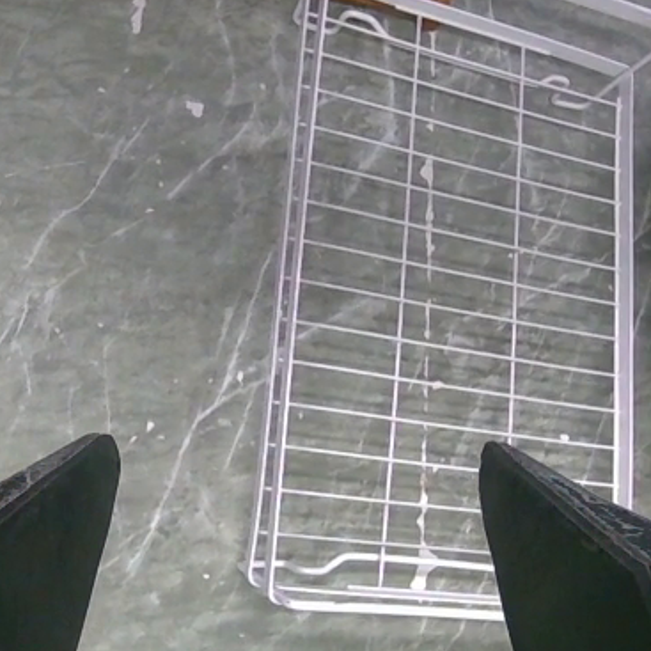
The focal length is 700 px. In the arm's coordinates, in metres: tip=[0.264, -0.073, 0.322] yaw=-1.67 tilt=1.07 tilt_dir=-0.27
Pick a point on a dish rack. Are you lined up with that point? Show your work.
Dish rack: pixel (454, 288)
Spot straight below the gripper: (165, 472)
Error right in the picture ~ 0.208 m
Error up in the picture ~ 0.138 m
Picture right, in the arm's axes = (cos(yaw), sin(yaw)) = (cos(-1.67), sin(-1.67)) = (-0.099, -0.995)
Picture up, in the arm's axes = (-sin(yaw), cos(yaw)) = (0.995, -0.099)
Move = error right * picture right + error up * picture up = 0.208 * (-0.099, -0.995) + 0.138 * (0.995, -0.099) = (0.117, -0.221) m
New position = tip + move = (0.264, -0.073) + (0.117, -0.221) = (0.381, -0.294) m
Length of the move = sqrt(0.117**2 + (-0.221)**2) = 0.250 m
Lined up (within 0.02 m)? 0.250 >= 0.02, so no
